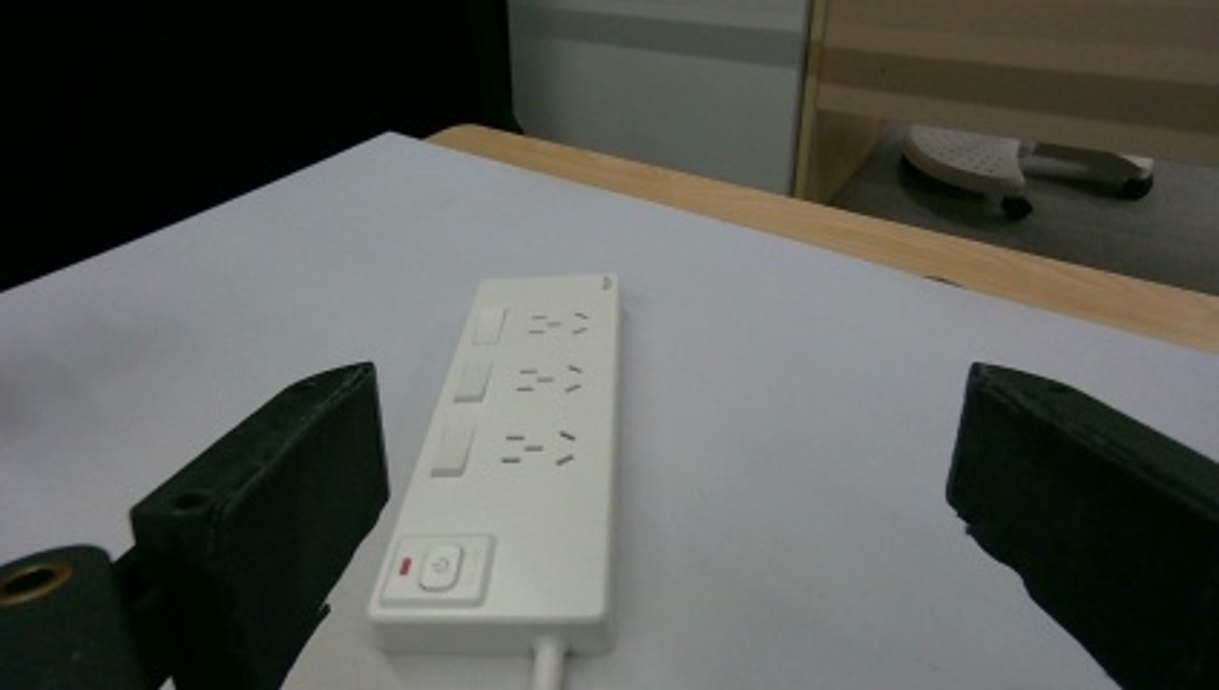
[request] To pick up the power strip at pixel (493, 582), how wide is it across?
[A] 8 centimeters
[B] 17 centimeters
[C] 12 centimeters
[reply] A
